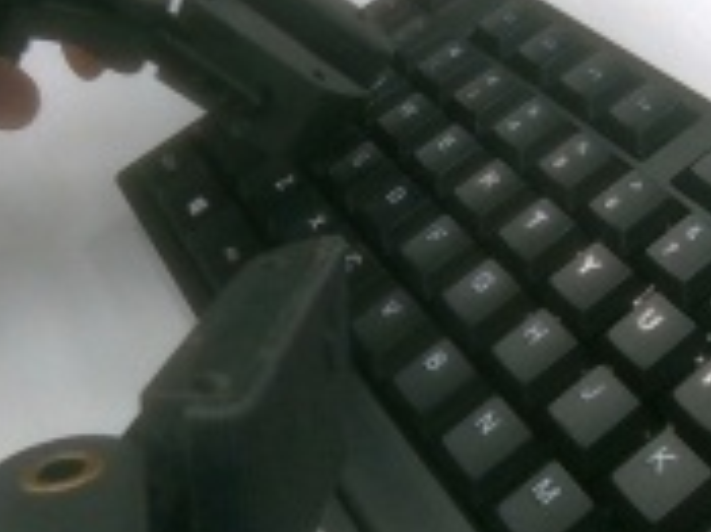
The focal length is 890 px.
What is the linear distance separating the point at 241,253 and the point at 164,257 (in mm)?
27

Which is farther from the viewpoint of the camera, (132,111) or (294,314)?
(132,111)

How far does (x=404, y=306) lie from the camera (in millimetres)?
195

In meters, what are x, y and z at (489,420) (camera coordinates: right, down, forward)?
(0.026, 0.030, 0.170)

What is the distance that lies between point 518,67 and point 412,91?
2.9 cm

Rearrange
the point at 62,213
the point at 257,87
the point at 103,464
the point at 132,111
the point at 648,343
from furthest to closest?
the point at 132,111, the point at 62,213, the point at 257,87, the point at 648,343, the point at 103,464

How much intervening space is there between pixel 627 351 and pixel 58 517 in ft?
0.41

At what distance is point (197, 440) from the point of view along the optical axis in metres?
0.07

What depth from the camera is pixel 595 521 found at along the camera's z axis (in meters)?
0.15

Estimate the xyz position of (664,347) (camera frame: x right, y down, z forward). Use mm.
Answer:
(59, 16, 163)

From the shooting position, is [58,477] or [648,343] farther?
[648,343]

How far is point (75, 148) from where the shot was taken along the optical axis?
0.31 metres

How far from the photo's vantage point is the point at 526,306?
185 millimetres

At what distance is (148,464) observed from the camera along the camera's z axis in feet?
0.24

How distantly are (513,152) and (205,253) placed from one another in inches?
3.24

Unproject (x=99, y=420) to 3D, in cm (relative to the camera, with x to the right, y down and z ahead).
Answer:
(-6.3, 3.8, 23.6)

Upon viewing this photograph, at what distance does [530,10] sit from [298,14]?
0.07m

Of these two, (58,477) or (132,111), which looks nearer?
(58,477)

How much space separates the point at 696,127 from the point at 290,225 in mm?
102

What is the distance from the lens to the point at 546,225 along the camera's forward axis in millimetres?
192

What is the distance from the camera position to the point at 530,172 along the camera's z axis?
20.8cm

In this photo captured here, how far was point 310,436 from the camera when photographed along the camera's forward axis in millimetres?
86

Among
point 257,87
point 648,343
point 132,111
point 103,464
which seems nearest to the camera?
point 103,464
